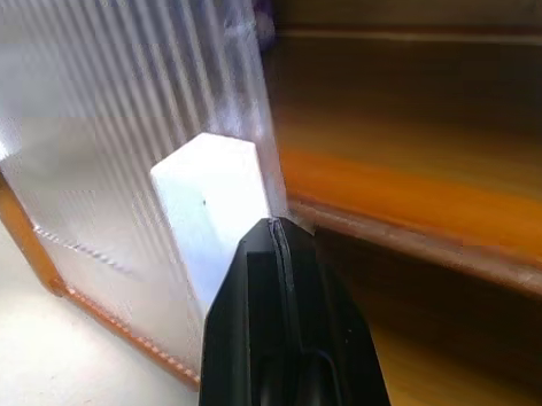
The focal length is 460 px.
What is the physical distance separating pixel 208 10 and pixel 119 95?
4.6cm

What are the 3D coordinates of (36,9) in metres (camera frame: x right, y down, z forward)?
(-0.073, -0.060, 0.134)

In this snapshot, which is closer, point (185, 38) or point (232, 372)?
point (232, 372)

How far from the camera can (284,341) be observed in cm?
7.4

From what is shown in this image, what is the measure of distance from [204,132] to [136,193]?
5.3cm

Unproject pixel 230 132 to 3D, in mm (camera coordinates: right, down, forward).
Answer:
(-10, -17, 108)

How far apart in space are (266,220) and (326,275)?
0.078 feet

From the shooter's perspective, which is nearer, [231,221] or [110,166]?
[231,221]

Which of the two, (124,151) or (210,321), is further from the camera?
(124,151)

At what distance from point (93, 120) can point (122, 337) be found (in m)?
0.211

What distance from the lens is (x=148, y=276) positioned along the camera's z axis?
194 mm

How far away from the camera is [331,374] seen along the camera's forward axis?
69mm

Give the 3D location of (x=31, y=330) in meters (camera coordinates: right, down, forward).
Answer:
(-0.188, 0.101, 0.340)

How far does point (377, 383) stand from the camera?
0.228 ft

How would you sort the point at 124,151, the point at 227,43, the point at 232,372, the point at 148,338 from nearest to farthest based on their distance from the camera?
the point at 232,372, the point at 227,43, the point at 124,151, the point at 148,338

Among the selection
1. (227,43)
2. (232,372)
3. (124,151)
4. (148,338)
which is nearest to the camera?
(232,372)

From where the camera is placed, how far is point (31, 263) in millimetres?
297

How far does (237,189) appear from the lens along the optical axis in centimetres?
11.0

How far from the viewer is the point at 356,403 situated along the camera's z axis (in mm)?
67

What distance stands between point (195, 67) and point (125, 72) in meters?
0.028

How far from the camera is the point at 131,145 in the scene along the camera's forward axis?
0.456ft

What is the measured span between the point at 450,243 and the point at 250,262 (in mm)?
90

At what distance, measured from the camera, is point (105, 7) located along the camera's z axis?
0.115m
